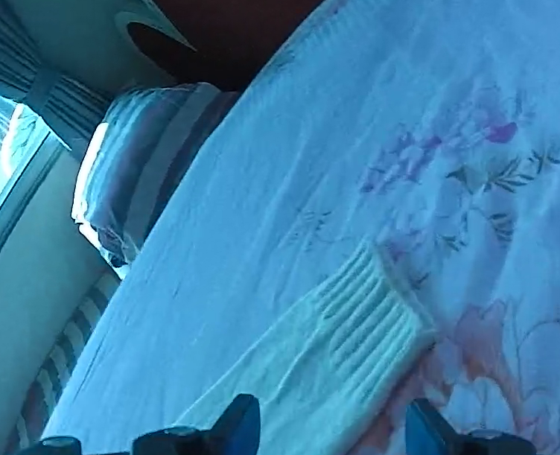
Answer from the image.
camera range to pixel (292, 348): 0.204 metres
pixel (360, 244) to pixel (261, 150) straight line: 0.161 metres
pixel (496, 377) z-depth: 0.130 metres
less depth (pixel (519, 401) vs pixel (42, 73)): pixel (519, 401)
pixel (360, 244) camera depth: 0.212 metres
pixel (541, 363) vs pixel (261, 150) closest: pixel (541, 363)
